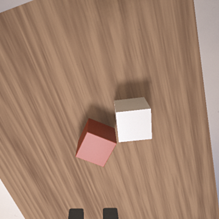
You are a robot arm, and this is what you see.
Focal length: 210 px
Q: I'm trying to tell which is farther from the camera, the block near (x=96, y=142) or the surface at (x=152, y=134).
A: surface at (x=152, y=134)
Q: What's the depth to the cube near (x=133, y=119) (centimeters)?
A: 26.0
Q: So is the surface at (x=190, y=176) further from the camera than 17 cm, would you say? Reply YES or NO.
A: YES
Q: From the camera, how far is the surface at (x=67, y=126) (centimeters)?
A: 30.8
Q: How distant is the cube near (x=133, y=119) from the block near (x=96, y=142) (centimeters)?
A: 5.8
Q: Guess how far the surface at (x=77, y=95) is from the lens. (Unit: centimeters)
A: 29.0
